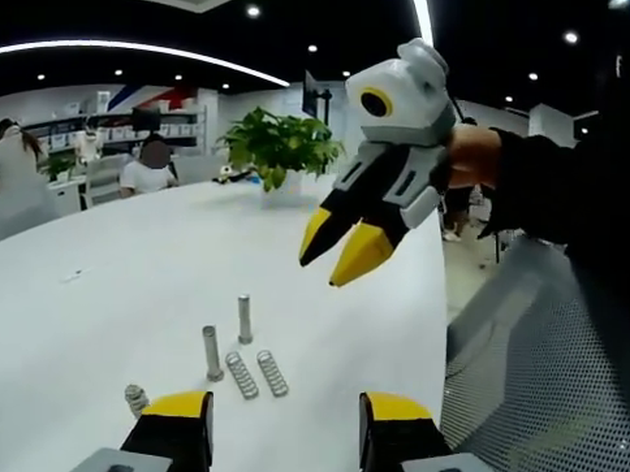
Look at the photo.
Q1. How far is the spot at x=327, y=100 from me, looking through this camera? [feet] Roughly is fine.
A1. About 7 feet.

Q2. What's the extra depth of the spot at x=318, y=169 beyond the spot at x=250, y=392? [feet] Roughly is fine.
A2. by 2 feet

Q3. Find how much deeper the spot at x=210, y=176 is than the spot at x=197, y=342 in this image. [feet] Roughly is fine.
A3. About 4 feet further away.

